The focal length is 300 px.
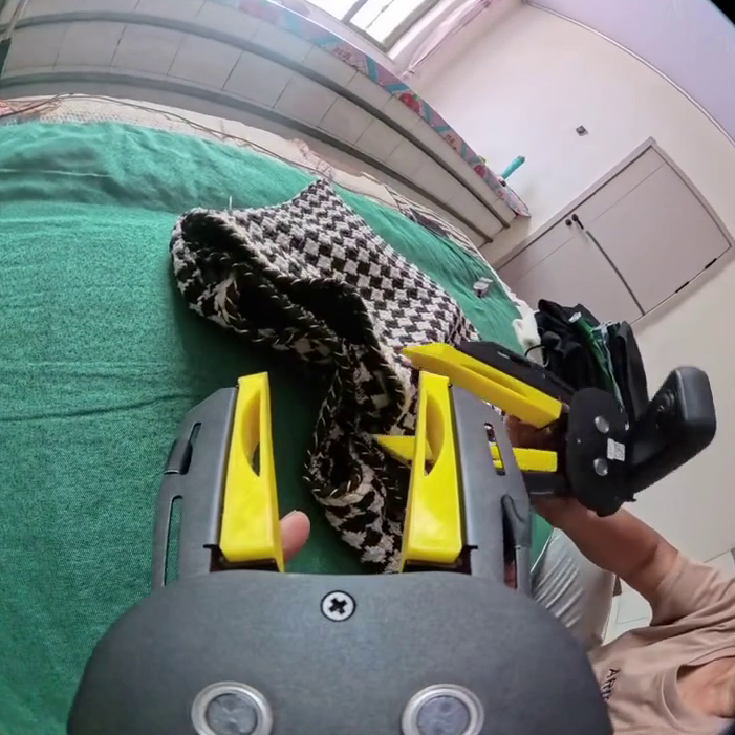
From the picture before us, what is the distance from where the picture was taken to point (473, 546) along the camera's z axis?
0.202 feet

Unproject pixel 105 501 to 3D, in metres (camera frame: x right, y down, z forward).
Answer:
(-0.156, 0.079, 0.120)

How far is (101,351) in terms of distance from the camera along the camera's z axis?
0.16 metres

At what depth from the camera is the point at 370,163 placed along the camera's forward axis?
1380 millimetres

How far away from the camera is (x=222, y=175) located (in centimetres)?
34.0

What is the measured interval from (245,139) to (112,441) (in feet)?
2.07

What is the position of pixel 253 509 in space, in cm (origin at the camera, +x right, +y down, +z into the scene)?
(-2.9, 3.6, 6.7)

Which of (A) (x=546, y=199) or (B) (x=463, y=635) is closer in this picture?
(B) (x=463, y=635)

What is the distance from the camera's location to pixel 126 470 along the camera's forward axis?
13.8cm

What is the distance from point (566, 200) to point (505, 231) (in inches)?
24.84

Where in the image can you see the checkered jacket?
(334, 297)

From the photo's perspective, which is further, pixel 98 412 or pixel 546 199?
pixel 546 199

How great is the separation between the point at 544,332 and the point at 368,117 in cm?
125.8

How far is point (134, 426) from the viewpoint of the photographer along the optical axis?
0.15m

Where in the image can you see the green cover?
[8,340]

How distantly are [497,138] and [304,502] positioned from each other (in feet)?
10.89

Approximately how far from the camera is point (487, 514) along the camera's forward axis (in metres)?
0.07

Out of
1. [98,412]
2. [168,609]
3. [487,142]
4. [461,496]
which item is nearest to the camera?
[168,609]

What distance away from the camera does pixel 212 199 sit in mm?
318
